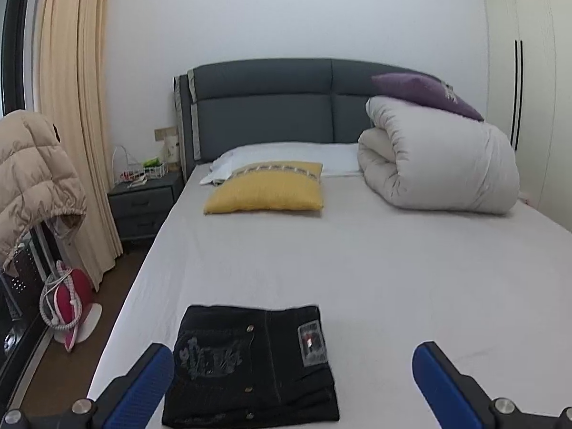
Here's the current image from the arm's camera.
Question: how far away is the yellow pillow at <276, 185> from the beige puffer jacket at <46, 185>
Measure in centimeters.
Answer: Roughly 99.4 cm.

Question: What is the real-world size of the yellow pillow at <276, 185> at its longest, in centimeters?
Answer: Roughly 39.6 cm.

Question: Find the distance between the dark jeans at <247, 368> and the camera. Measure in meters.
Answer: Roughly 0.460 m.

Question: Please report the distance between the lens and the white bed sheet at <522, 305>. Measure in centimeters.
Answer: Roughly 55.0 cm.

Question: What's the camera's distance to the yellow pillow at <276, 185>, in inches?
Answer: Roughly 40.5 in.

